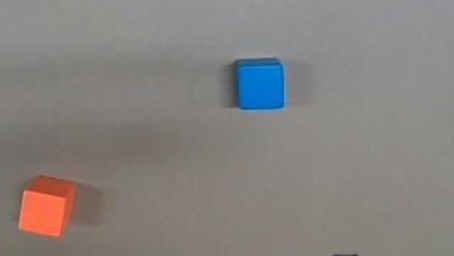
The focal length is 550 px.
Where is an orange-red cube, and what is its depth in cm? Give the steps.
Location: (47, 204)
Edge pixels: (42, 234), (51, 177)
Size in the image = √((51 - 42)² + (234 - 177)²) = 58 px
True size ≈ 6.6 cm
Depth = focal length · true size / size in the image = 550 · 6.6 / 58 = 62.6 cm
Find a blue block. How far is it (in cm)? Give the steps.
Location: (259, 75)
Edge pixels: (259, 59), (261, 109)
Size in the image = √((261 - 259)² + (109 - 59)²) = 50 px
True size ≈ 5.4 cm
Depth = focal length · true size / size in the image = 550 · 5.4 / 50 = 59.4 cm
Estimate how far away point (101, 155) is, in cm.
66.1
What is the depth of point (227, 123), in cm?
65.0
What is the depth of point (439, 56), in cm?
63.0
